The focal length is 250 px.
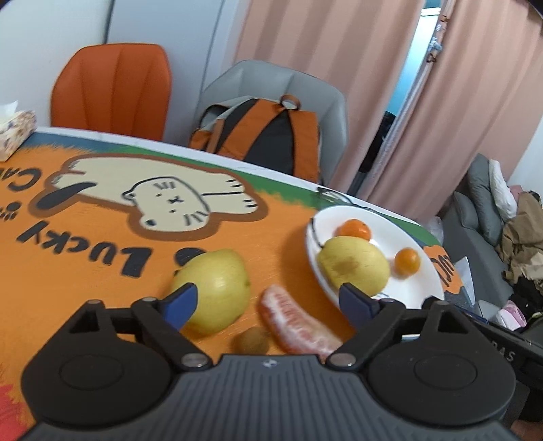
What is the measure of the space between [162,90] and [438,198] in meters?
1.99

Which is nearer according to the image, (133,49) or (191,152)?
(191,152)

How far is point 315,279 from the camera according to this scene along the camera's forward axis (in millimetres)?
283

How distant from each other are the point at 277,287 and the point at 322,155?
1.781 feet

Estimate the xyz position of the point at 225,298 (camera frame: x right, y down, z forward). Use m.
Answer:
(-0.032, 0.052, 0.177)

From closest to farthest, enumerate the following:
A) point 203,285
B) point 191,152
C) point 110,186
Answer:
point 203,285 < point 110,186 < point 191,152

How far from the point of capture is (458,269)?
1.30 meters

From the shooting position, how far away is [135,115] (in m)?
0.79

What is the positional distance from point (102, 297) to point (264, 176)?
0.32m

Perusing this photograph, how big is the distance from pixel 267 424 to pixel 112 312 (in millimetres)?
76

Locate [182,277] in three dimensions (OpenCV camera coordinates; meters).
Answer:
(-0.064, 0.038, 0.178)

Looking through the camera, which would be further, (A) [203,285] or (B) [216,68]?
(B) [216,68]

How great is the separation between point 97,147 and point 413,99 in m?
1.56

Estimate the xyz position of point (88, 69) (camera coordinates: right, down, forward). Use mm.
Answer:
(-665, -577, 607)

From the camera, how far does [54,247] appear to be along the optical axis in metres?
0.20

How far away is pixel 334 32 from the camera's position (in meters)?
1.04

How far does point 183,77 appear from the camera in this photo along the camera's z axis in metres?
0.82

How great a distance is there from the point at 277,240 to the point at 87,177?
0.29 metres

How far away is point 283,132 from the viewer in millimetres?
646

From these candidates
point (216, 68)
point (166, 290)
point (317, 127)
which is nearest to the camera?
point (166, 290)

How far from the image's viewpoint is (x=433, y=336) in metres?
0.06

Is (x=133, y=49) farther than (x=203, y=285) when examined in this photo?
Yes

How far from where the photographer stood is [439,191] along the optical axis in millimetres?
1640
